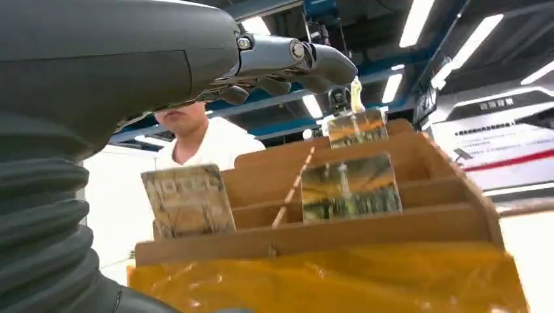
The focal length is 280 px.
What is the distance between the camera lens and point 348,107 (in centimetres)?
212.8

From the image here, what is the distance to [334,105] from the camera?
220.3 centimetres
